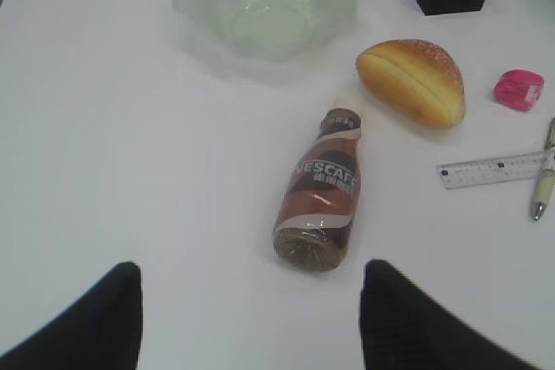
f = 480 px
Operator: What is the longest dimension of the bread at <412, 74>? Give it in centimetres. Use a full sentence.
Robot: At full length, the bread at <412, 74> measures close to 10.4 cm.
Operator: Quick one: depth of the bread at <412, 74>? Give it in centimetres. Use a full sentence.
Robot: The distance from the camera to the bread at <412, 74> comes out to 44.9 cm.
Operator: What's the actual width across the bread at <412, 74>? Give it in centimetres. Use a full sentence.
Robot: A grasp on the bread at <412, 74> requires a jaw opening of about 6.9 cm.
